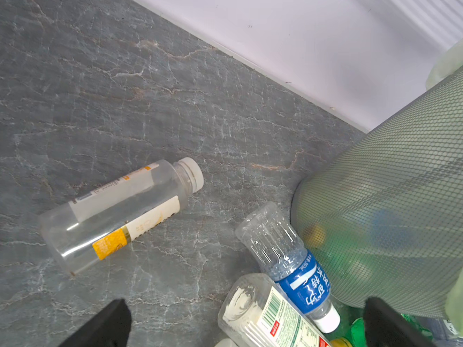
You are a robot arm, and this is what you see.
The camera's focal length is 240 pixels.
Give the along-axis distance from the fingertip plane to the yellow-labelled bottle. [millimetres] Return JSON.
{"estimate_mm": 116}
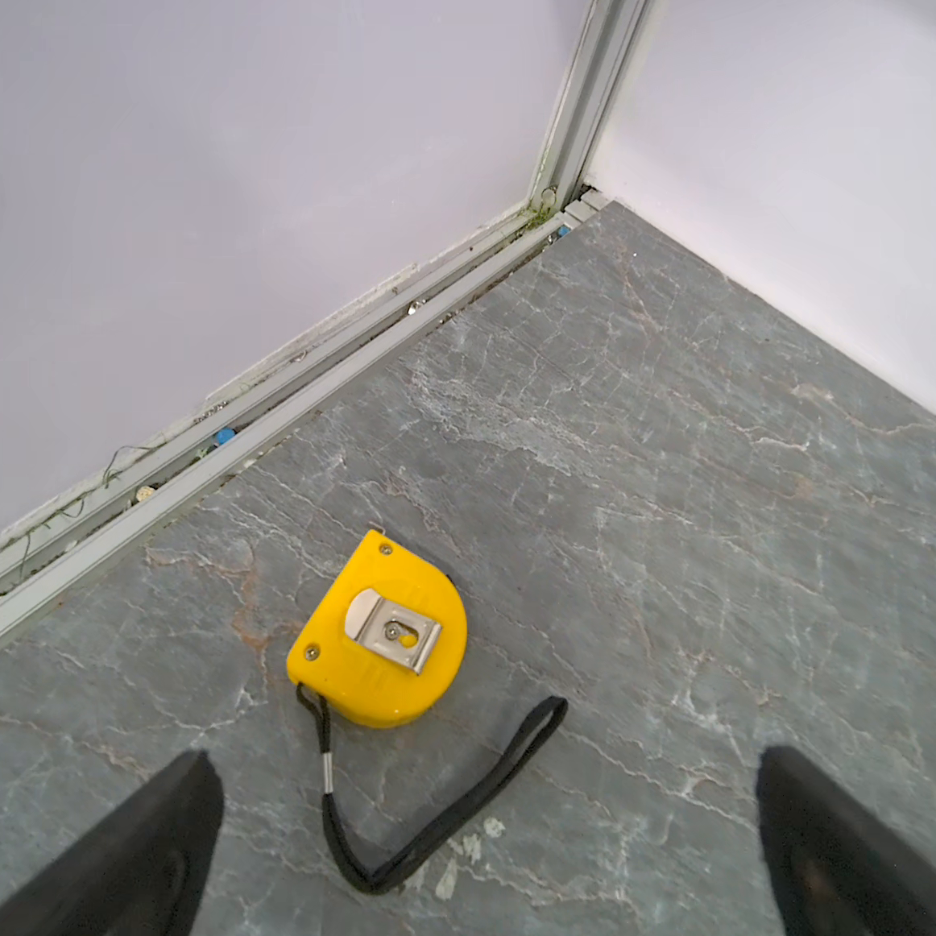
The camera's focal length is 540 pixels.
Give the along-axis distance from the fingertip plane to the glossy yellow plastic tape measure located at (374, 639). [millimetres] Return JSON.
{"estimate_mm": 83}
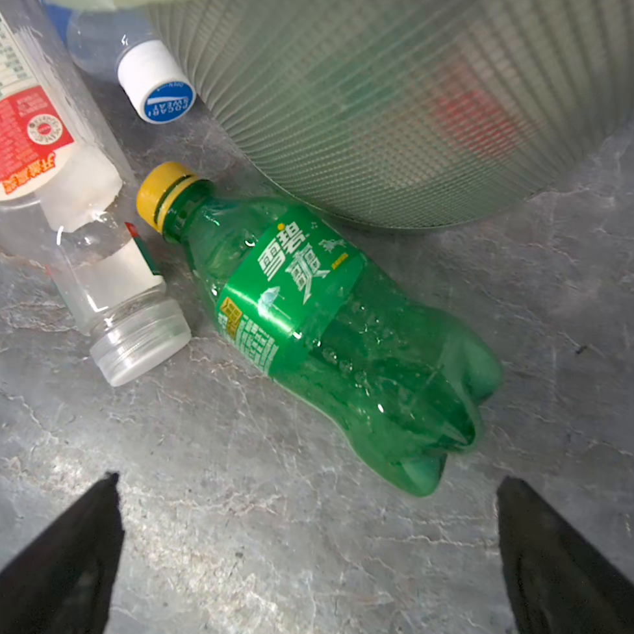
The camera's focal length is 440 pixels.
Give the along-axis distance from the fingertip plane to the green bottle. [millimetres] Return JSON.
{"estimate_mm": 68}
